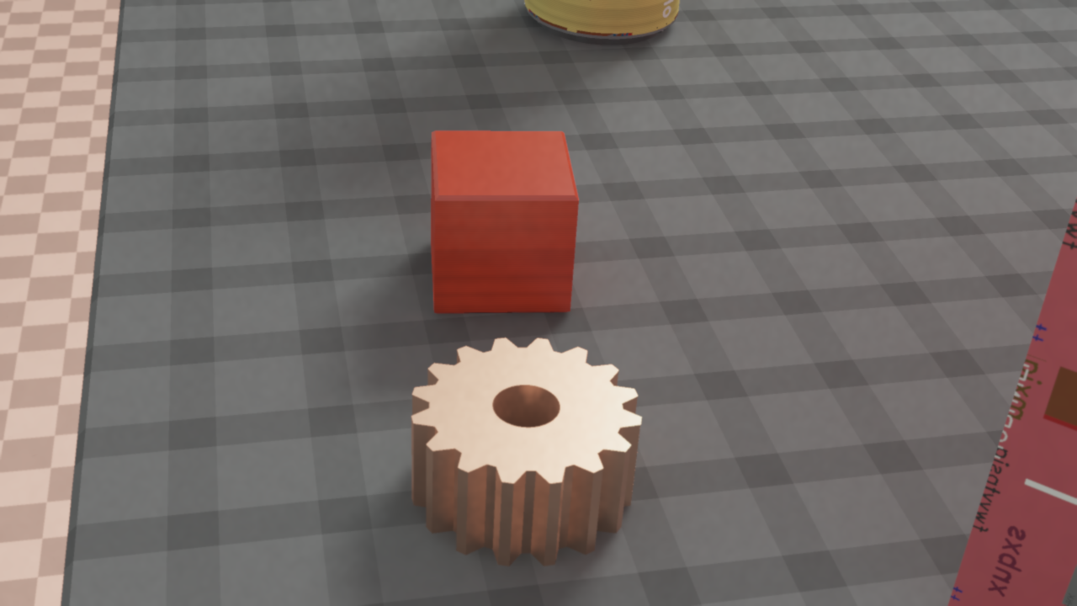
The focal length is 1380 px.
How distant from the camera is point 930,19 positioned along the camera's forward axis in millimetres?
492

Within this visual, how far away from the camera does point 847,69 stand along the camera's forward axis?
454 mm

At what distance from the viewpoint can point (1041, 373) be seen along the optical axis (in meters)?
0.22

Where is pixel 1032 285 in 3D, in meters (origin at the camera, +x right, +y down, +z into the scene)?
(0.126, -0.004, 0.352)

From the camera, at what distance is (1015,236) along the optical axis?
371 mm

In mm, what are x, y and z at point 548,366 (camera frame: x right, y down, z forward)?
(2, 13, 279)

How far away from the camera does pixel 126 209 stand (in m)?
0.36

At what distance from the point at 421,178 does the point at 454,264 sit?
0.07m

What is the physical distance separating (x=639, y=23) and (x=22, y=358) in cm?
127.3

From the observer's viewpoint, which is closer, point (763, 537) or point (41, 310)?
point (763, 537)

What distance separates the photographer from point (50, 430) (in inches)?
57.41

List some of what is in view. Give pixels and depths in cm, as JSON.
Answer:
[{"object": "cube", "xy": [502, 222], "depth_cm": 31.4}]

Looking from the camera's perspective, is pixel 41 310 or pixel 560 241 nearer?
pixel 560 241

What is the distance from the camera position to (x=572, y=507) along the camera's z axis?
0.855ft

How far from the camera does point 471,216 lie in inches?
12.32

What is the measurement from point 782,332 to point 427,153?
0.12m

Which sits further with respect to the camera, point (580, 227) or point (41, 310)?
point (41, 310)

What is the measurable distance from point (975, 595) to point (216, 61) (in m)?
0.29
